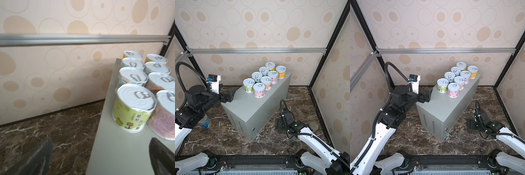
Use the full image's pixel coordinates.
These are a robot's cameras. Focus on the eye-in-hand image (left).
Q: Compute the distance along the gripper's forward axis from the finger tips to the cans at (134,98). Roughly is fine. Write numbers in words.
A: Four inches.
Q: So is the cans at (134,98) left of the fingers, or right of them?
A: Right.
